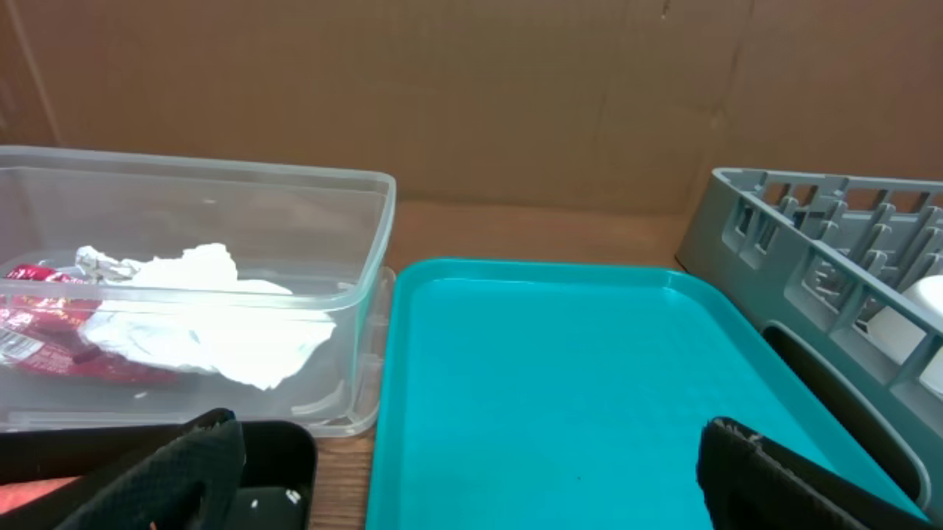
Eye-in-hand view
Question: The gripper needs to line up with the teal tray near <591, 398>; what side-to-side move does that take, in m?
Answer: Right: 0.082 m.

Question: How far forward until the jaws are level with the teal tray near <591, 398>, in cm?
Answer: 18.7 cm.

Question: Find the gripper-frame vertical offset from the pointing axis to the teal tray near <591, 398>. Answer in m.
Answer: Down: 0.156 m.

